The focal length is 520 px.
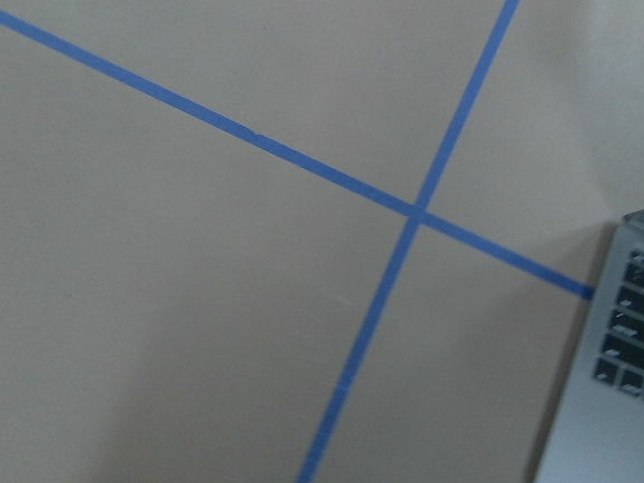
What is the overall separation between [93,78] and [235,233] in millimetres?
157

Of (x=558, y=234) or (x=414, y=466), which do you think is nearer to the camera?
(x=414, y=466)

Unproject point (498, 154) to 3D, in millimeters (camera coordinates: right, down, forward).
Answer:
(133, -66, 386)

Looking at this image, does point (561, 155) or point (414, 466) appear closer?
point (414, 466)

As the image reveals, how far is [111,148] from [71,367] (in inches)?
6.18

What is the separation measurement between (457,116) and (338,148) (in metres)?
0.094

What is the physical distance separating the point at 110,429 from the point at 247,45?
292 mm

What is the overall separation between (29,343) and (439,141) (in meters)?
0.326

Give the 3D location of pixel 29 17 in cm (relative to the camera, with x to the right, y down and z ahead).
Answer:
(-21.9, -16.8, 38.7)

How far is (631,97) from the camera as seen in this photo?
395 millimetres

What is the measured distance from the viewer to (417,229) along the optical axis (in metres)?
0.377

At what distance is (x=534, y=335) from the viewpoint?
370 millimetres

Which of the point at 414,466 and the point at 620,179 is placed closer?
the point at 414,466

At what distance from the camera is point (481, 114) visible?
0.390 metres

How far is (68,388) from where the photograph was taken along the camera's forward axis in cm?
35.7

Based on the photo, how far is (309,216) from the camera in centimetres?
37.6

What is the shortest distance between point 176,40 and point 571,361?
37.3 cm

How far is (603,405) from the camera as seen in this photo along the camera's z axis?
0.359m

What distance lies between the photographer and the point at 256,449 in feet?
1.165

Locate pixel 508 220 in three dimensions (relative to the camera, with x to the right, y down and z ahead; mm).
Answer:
(138, -15, 380)

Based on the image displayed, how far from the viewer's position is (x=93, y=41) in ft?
1.268
